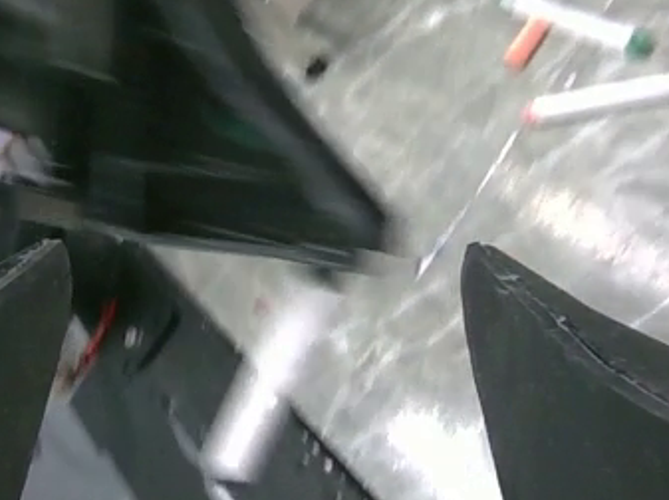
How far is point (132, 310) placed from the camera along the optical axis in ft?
1.988

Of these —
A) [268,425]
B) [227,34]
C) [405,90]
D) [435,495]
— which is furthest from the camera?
[405,90]

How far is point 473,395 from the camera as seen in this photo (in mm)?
427

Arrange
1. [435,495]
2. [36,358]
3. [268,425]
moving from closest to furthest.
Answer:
[36,358], [435,495], [268,425]

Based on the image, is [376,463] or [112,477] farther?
[112,477]

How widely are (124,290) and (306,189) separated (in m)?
0.415

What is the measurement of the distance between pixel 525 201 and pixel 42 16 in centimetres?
29.7

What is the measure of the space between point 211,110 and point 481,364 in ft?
0.434

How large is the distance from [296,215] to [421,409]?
23.0cm

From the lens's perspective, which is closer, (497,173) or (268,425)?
(497,173)

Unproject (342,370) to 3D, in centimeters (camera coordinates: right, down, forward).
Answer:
(0.4, 7.2, 48.2)

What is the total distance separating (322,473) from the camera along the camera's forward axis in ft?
1.519

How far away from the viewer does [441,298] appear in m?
0.458

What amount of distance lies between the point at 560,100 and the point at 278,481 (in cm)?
27.8

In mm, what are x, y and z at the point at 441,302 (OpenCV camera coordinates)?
(61, 29, 457)

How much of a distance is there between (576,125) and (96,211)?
0.303 m

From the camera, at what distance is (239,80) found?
0.738ft

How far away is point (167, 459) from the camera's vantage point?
532 mm

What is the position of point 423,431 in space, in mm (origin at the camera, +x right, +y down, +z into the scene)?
(48, 97, 437)

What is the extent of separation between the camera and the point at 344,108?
0.557m

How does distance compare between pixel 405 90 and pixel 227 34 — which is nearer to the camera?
pixel 227 34

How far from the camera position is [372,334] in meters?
0.478

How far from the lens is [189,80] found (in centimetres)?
23.4
